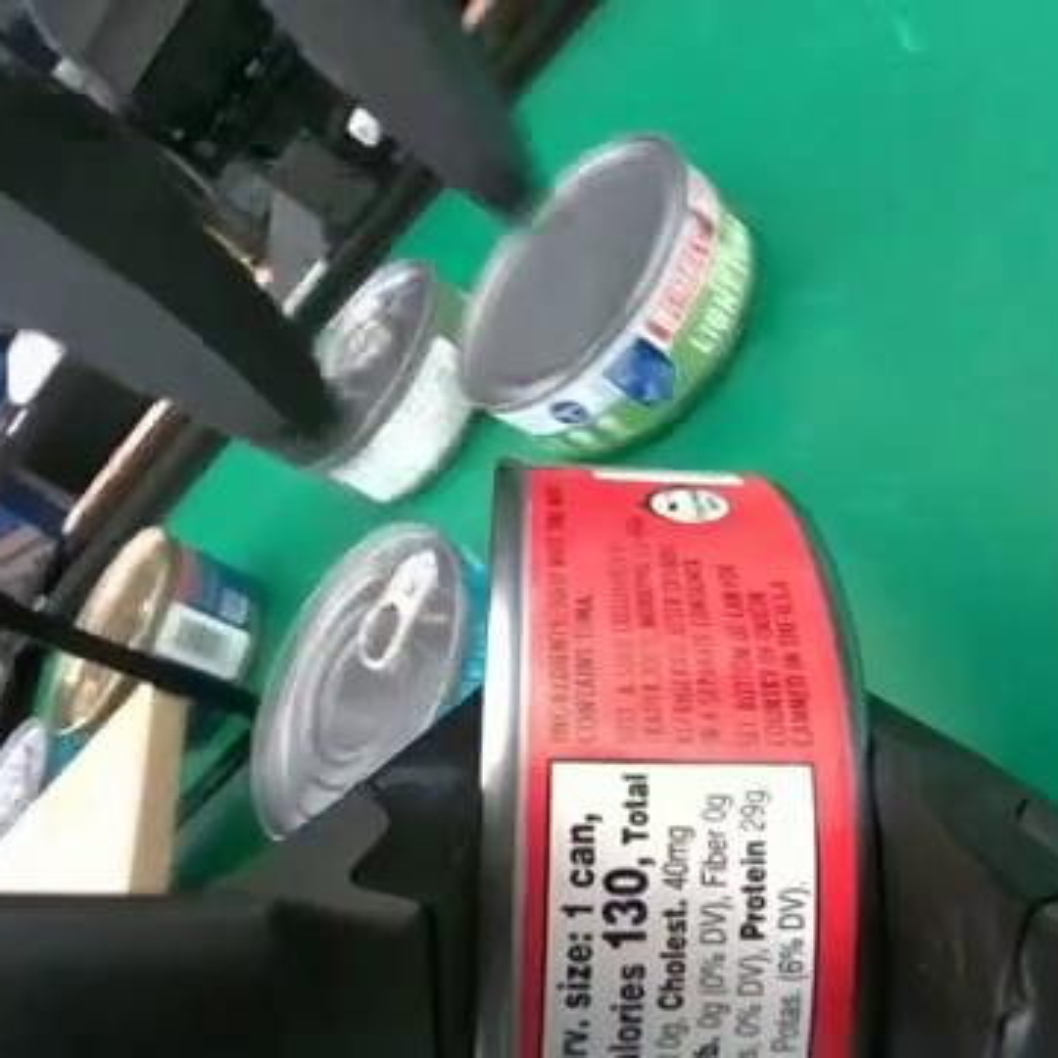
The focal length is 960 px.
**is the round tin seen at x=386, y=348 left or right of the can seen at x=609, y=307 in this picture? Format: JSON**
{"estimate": "left"}

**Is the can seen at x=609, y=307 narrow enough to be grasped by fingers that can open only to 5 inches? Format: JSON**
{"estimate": true}

